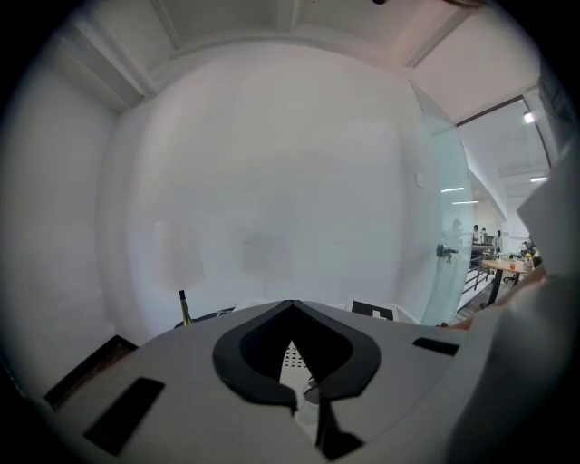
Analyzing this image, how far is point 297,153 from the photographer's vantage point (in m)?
0.588

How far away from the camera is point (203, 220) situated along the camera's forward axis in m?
0.558

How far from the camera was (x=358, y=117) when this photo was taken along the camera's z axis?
612 millimetres

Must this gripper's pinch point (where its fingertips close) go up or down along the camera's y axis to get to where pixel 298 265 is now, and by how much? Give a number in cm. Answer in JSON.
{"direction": "down", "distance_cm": 9.7}

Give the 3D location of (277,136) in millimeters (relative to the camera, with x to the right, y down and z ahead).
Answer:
(-61, -459, 573)

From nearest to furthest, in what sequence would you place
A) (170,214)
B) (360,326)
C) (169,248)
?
(360,326), (169,248), (170,214)

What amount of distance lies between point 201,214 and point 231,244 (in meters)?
0.197

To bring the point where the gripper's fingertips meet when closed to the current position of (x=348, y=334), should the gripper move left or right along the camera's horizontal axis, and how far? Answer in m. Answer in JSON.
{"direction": "right", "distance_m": 0.020}

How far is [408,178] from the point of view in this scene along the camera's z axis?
674mm

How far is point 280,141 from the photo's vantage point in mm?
576

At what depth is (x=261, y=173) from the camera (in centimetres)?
57.6

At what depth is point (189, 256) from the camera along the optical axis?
0.324m

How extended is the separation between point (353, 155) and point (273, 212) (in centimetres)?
51.4

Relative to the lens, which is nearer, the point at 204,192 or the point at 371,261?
the point at 204,192

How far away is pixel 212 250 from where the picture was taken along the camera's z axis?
1.866 feet

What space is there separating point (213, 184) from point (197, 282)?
429 mm

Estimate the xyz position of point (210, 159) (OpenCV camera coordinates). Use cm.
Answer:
(-37.4, -34.1, 54.5)

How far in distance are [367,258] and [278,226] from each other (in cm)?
49.2

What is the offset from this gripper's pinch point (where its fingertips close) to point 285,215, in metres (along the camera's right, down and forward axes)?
(-0.028, -0.130, 0.488)

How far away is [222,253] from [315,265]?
0.432 metres

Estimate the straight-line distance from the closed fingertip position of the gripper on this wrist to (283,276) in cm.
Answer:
52.5

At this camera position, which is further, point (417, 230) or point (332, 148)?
point (417, 230)

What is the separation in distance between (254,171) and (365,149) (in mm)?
606

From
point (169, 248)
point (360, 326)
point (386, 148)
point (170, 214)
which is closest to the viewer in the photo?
point (360, 326)

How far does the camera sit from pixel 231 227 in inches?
22.58

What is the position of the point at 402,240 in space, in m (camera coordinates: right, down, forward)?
(0.675, 0.049, 0.688)

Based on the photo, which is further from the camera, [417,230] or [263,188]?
[417,230]
